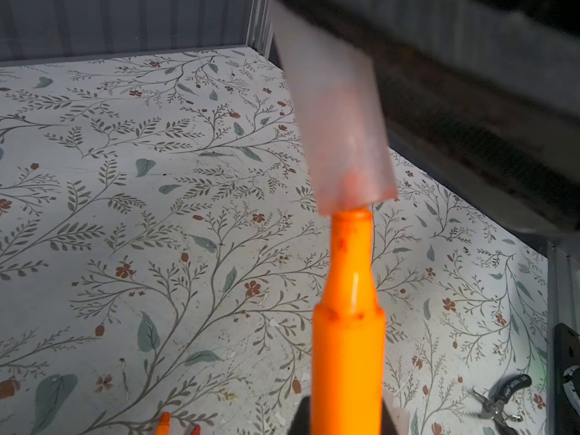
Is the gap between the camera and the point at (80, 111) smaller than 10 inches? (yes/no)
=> no
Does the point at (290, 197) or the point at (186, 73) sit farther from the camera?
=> The point at (186, 73), it's more distant.
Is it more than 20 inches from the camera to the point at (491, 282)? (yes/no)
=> no
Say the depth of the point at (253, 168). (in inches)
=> The camera is 16.9 inches from the point at (253, 168).
